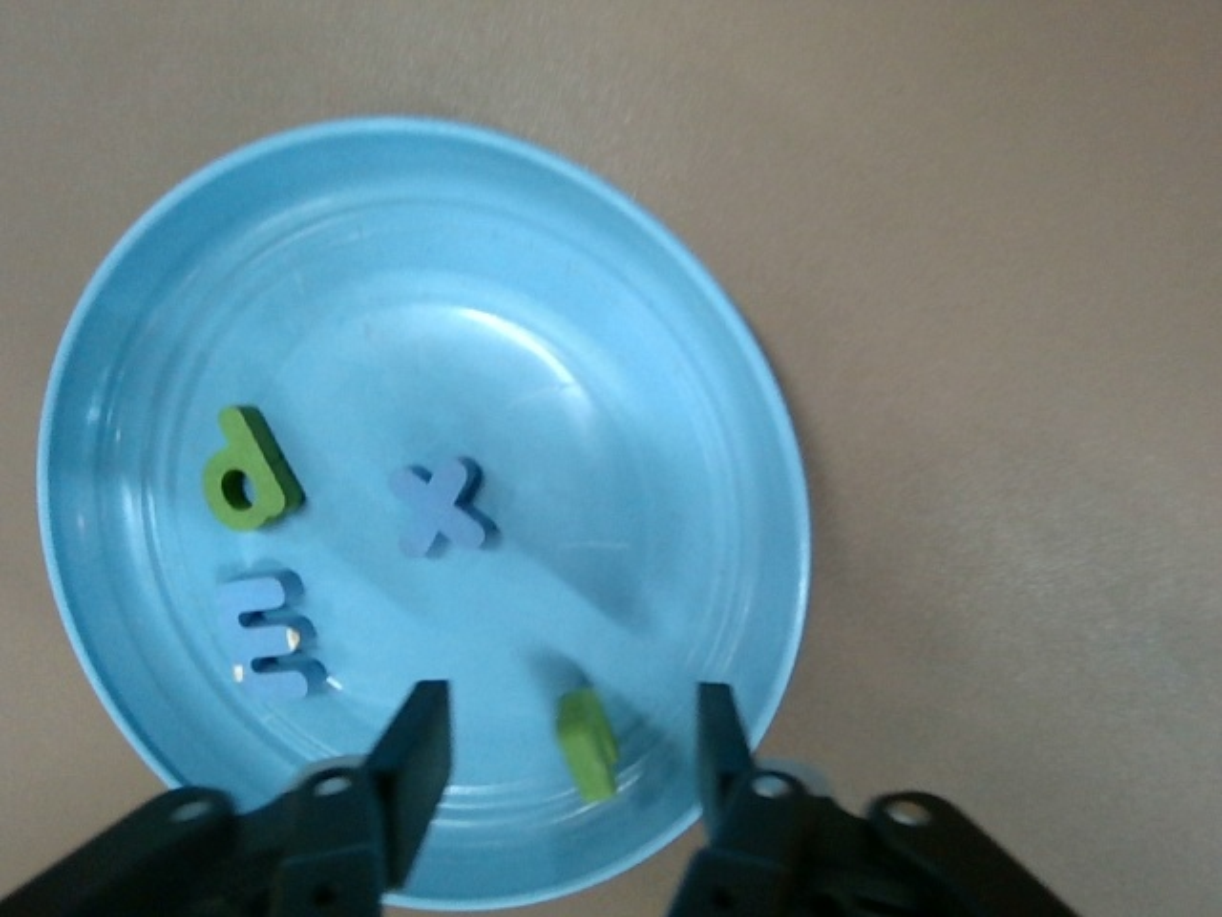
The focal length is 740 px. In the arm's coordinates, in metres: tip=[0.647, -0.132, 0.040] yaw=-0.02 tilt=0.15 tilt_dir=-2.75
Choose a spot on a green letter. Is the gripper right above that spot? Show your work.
Green letter: at (589, 742)
Going straight down, the gripper lands at: (597, 677)
Offset right in the picture ≈ 0.000 m
Offset up in the picture ≈ -0.011 m
Picture right, in the arm's axes = (cos(yaw), sin(yaw)) = (cos(-0.02), sin(-0.02)) = (1.000, -0.020)
Picture up, in the arm's axes = (-sin(yaw), cos(yaw)) = (0.020, 1.000)
Move = offset right × picture right + offset up × picture up = 0.000 × (1.000, -0.020) + (-0.011) × (0.020, 1.000) = (0.000, -0.011) m
Target = tip + move = (0.647, -0.132) + (0.000, -0.011) = (0.647, -0.143) m
Distance to move = √(0.000² + (-0.011)²) = 0.011 m
Lined up (within 0.02 m)? 0.011 < 0.02, so yes
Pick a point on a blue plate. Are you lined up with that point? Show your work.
Blue plate: at (629, 308)
Going straight down, the gripper lands at: (597, 677)
Offset right in the picture ≈ 0.011 m
Offset up in the picture ≈ 0.097 m
Picture right, in the arm's axes = (cos(yaw), sin(yaw)) = (cos(-0.02), sin(-0.02)) = (1.000, -0.020)
Picture up, in the arm's axes = (-sin(yaw), cos(yaw)) = (0.020, 1.000)
Move = offset right × picture right + offset up × picture up = 0.011 × (1.000, -0.020) + 0.097 × (0.020, 1.000) = (0.013, 0.097) m
Target = tip + move = (0.647, -0.132) + (0.013, 0.097) = (0.660, -0.035) m
Distance to move = √(0.013² + 0.097²) = 0.098 m
Lined up (within 0.02 m)? 0.098 ≥ 0.02, so no
